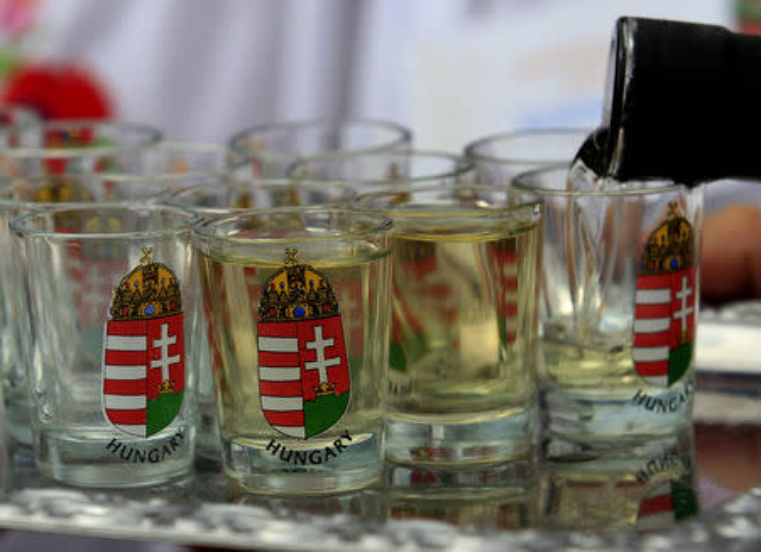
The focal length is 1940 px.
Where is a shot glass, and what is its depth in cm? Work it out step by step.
Pixel: (300, 346)
Opposite edges: (286, 207), (306, 491)
Apparent span = sqrt((306 - 286)**2 + (491 - 207)**2) = 285 px
Real span ~ 6.4 cm
Distance = focal length * real span / apparent span = 1940 * 6.4 / 285 = 43.6 cm
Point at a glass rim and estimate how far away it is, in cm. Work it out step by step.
Pixel: (249, 214)
Opposite edges: (193, 229), (393, 222)
Apparent span = sqrt((393 - 193)**2 + (229 - 222)**2) = 200 px
Real span ~ 4.6 cm
Distance = focal length * real span / apparent span = 1940 * 4.6 / 200 = 44.6 cm
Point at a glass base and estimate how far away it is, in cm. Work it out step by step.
Pixel: (303, 464)
Opposite edges: (224, 464), (381, 464)
Apparent span = 381 - 224 = 157 px
Real span ~ 3.6 cm
Distance = focal length * real span / apparent span = 1940 * 3.6 / 157 = 44.5 cm
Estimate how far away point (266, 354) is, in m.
0.434
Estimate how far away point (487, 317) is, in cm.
45.6
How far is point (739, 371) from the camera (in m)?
0.556
